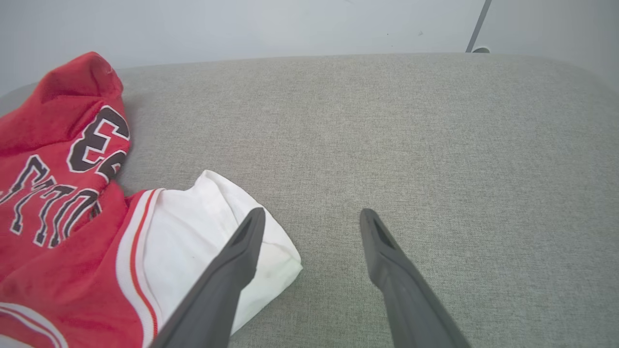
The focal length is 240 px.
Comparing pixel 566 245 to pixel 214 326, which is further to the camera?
pixel 566 245

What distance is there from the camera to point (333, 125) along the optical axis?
251 mm

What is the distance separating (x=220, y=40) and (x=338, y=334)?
1.898 ft

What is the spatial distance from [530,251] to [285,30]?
0.520m

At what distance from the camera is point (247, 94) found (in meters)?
0.298

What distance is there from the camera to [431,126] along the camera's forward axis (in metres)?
0.240

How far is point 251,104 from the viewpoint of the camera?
0.283 metres

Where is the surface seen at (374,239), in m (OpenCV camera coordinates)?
(0.025, 0.024, 0.089)

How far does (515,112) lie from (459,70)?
0.297 ft

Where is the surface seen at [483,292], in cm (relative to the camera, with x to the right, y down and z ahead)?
(12.0, 8.1, 15.8)

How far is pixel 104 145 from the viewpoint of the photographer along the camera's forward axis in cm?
24.1

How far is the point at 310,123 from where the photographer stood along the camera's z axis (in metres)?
0.255

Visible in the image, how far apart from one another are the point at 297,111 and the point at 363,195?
0.125m

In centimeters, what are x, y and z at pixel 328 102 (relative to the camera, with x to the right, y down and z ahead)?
(2.3, -8.2, 27.3)

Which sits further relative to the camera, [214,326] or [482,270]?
[482,270]

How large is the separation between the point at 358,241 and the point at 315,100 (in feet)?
0.561

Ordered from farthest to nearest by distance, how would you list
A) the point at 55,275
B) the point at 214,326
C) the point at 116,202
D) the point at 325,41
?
the point at 325,41
the point at 116,202
the point at 55,275
the point at 214,326

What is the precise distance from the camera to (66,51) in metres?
0.567

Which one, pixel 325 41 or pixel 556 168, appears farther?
pixel 325 41

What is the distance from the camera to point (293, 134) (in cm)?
24.8

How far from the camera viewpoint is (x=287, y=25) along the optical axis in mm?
477

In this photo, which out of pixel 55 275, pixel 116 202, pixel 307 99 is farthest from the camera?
pixel 307 99

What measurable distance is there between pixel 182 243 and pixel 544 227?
27.7 cm
